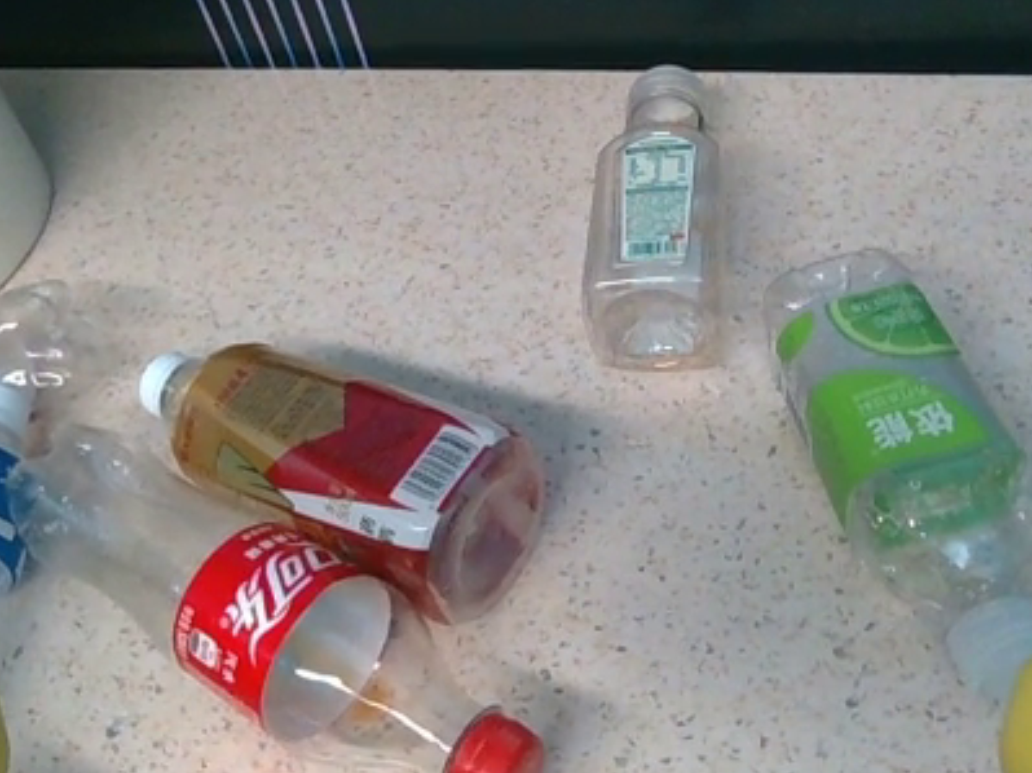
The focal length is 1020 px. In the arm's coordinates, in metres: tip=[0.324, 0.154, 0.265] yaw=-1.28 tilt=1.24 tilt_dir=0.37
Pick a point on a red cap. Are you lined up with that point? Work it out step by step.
Red cap: at (495, 763)
Going straight down, the gripper lands: below the image
Offset right in the image ≈ -0.047 m
Offset up in the image ≈ 0.078 m
Image right, in the arm's axes = (cos(yaw), sin(yaw)) = (cos(-1.28), sin(-1.28)) = (0.287, -0.958)
Image up, in the arm's axes = (-sin(yaw), cos(yaw)) = (0.958, 0.287)
Move = offset right × image right + offset up × image up = -0.047 × (0.287, -0.958) + 0.078 × (0.958, 0.287) = (0.061, 0.067) m
Goal = tip + move = (0.324, 0.154) + (0.061, 0.067) = (0.385, 0.221) m
Distance to move = √(0.061² + 0.067²) = 0.091 m
Lined up (within 0.02 m)? 0.091 ≥ 0.02, so no
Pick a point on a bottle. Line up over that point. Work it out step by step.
Bottle: at (322, 652)
Going straight down, the gripper lands: below the image
Offset right in the image ≈ -0.101 m
Offset up in the image ≈ 0.113 m
Image right, in the arm's axes = (cos(yaw), sin(yaw)) = (cos(-1.28), sin(-1.28)) = (0.287, -0.958)
Image up, in the arm's axes = (-sin(yaw), cos(yaw)) = (0.958, 0.287)
Move = offset right × image right + offset up × image up = -0.101 × (0.287, -0.958) + 0.113 × (0.958, 0.287) = (0.079, 0.129) m
Goal = tip + move = (0.324, 0.154) + (0.079, 0.129) = (0.403, 0.283) m
Distance to move = √(0.079² + 0.129²) = 0.151 m
Already lined up (within 0.02 m)? 0.151 ≥ 0.02, so no
